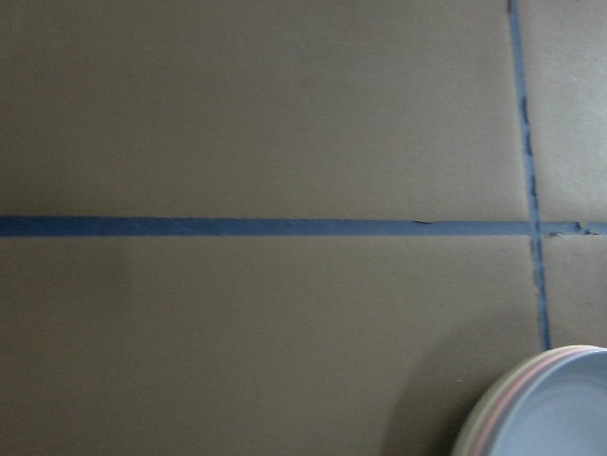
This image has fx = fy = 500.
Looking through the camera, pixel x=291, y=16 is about 12 in away.
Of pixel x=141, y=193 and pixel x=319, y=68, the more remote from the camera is pixel x=319, y=68.
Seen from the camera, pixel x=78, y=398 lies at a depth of 10 in.
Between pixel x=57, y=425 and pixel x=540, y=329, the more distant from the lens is pixel x=540, y=329.
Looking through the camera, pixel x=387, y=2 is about 14 in away.
